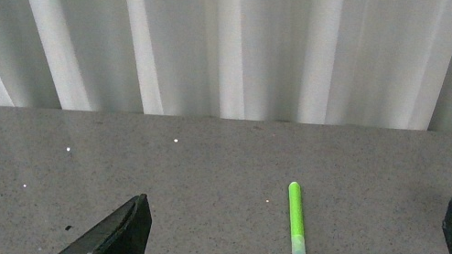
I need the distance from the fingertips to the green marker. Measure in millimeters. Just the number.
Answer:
368
